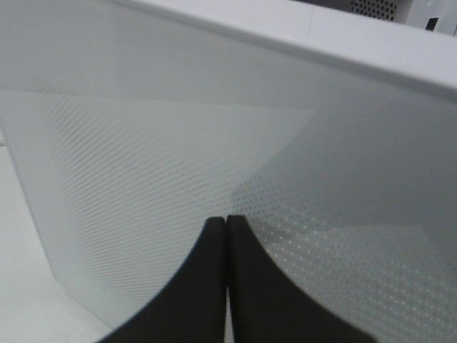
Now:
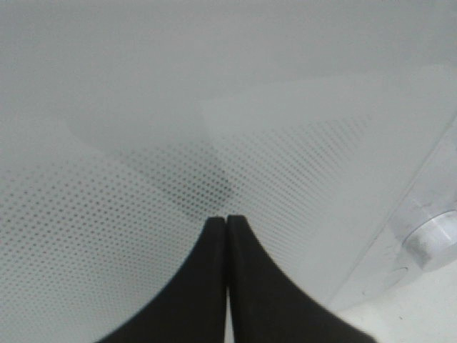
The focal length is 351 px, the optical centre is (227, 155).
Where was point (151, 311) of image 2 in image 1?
on the gripper
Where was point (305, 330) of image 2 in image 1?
on the gripper
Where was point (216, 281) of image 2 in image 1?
on the gripper
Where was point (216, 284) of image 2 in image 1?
on the gripper
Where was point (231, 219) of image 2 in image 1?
on the gripper
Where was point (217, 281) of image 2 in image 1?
on the gripper
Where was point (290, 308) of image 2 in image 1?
on the gripper
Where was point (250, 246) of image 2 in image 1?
on the gripper
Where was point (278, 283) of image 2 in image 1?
on the gripper
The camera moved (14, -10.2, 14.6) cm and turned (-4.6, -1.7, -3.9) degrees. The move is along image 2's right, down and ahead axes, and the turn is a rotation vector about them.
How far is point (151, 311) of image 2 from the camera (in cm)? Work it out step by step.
In image 1: it moves with the camera, so can't triangulate
Depth by eye ~ 6.8 cm
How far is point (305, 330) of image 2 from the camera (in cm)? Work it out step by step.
In image 1: it moves with the camera, so can't triangulate
Depth by eye ~ 6.0 cm
